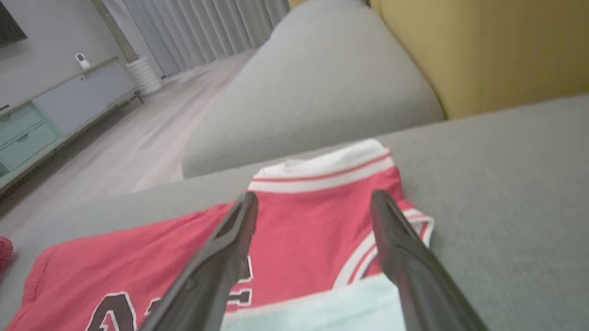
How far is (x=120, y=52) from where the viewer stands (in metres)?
3.199

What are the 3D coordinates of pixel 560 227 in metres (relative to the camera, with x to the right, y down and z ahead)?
(0.177, 0.041, 0.171)

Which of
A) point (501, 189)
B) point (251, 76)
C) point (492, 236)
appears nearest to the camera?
point (492, 236)

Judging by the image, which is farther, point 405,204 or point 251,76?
point 251,76

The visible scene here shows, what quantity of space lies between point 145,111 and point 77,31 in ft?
3.703

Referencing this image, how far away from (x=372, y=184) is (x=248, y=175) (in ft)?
0.618

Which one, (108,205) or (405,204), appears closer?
(405,204)

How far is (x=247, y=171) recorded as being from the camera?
0.389m

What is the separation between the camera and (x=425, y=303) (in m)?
0.063

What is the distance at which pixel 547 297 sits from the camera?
5.60 inches

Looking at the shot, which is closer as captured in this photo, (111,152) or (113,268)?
(113,268)

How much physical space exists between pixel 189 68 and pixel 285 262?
166.53 inches

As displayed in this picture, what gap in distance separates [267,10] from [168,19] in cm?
127.2

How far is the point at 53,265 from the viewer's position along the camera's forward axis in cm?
32.1

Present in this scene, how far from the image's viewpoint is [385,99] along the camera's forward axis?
0.510 meters

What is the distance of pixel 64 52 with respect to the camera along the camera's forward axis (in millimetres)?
2710

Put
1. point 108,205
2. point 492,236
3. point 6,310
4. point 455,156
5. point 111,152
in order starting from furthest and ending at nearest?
point 111,152
point 108,205
point 6,310
point 455,156
point 492,236

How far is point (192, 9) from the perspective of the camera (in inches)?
138.56

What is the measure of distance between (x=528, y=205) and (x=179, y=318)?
236 mm

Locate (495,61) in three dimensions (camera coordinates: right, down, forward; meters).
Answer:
(0.282, -0.146, 0.380)

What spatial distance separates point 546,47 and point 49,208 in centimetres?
214.7

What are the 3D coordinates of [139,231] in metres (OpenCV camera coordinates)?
(-0.172, 0.073, 0.316)

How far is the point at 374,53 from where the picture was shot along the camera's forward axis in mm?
690
